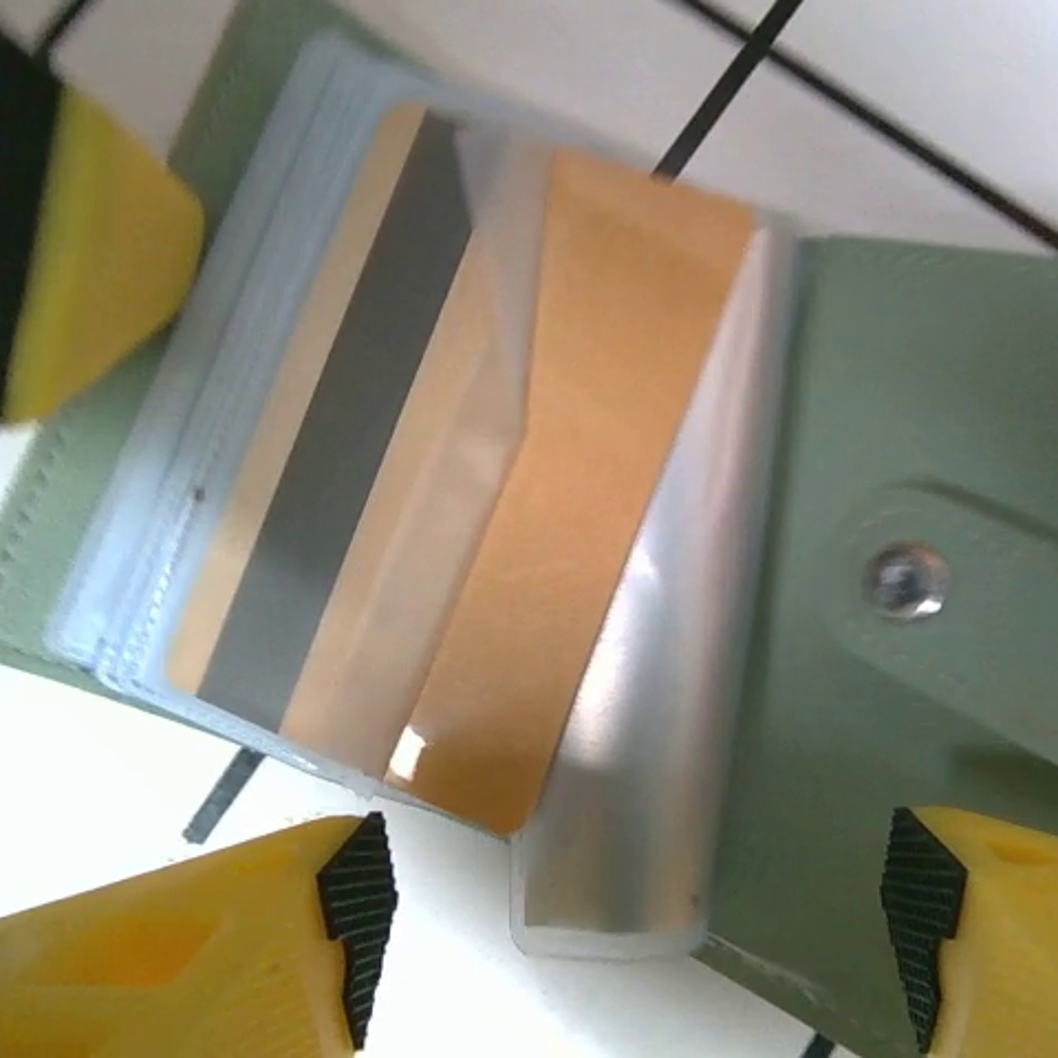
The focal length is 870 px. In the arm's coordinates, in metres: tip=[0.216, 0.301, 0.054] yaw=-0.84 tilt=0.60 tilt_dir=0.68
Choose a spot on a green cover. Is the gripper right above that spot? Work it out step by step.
Green cover: at (1039, 419)
Spot straight below the gripper: (633, 833)
Offset right in the picture ≈ 0.051 m
Offset up in the picture ≈ 0.050 m
Picture right, in the arm's axes = (cos(yaw), sin(yaw)) = (cos(-0.84), sin(-0.84)) = (0.667, -0.745)
Picture up, in the arm's axes = (-sin(yaw), cos(yaw)) = (0.745, 0.667)
Move = offset right * picture right + offset up * picture up = 0.051 * (0.667, -0.745) + 0.050 * (0.745, 0.667) = (0.071, -0.005) m
Target = tip + move = (0.216, 0.301) + (0.071, -0.005) = (0.287, 0.296) m
Distance to move = sqrt(0.071^2 + (-0.005)^2) = 0.071 m
Lined up (within 0.02 m)? 0.071 >= 0.02, so no
